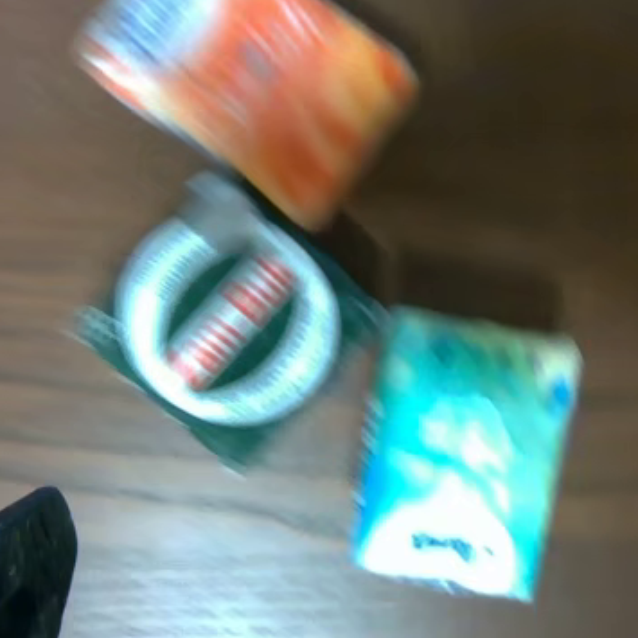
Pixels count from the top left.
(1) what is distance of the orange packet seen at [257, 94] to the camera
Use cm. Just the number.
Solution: 13.5
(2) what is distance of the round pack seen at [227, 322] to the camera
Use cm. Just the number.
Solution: 15.9
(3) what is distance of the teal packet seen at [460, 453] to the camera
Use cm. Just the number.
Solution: 16.0
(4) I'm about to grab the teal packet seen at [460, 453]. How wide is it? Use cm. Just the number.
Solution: 5.6
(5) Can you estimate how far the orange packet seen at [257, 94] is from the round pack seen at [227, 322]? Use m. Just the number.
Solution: 0.060
